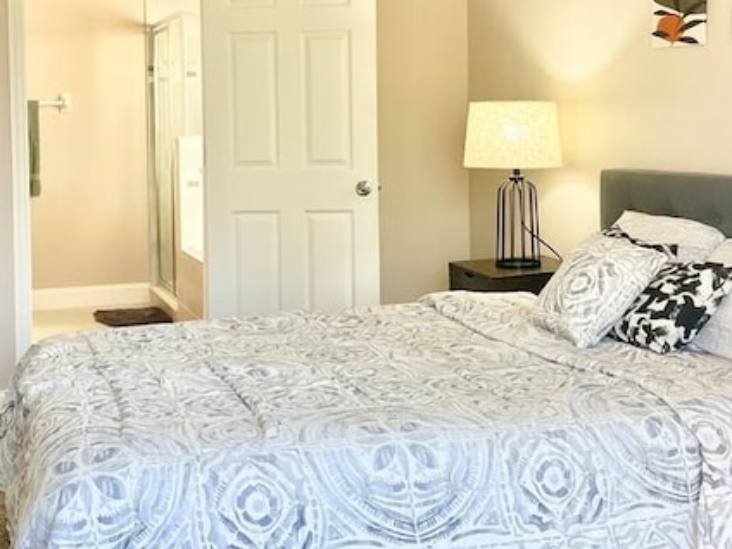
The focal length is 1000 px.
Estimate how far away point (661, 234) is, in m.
3.213
